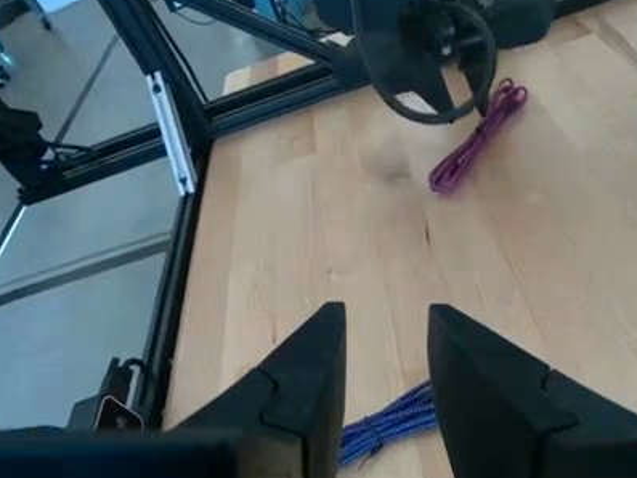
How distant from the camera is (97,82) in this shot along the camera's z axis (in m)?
3.60

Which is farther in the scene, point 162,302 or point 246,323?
point 162,302

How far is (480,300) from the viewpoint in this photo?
0.37m

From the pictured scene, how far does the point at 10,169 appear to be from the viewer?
0.72 m

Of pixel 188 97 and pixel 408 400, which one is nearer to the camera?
pixel 408 400

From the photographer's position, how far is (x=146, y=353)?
18.08 inches

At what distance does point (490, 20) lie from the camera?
15.49 inches

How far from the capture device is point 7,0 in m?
4.93

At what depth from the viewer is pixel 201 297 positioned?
1.598 feet

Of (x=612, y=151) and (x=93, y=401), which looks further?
(x=612, y=151)

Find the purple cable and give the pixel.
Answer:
(478, 138)

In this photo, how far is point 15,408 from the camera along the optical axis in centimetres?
173.6

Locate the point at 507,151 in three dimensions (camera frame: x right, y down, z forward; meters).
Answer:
(0.175, -0.081, 0.473)

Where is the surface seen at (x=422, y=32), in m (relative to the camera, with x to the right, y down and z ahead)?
(0.074, -0.145, 0.363)

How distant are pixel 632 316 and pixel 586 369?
4.9cm

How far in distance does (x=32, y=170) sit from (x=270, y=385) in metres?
0.77

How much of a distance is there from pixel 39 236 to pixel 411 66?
2.54 m

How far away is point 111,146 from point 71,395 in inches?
48.31
